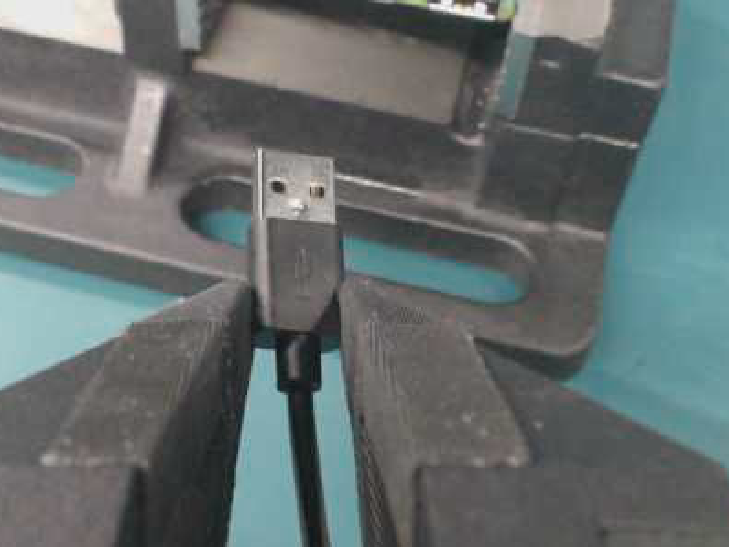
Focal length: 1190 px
[INFO] plug position in the image: (x=295, y=229)
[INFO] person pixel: No person in view
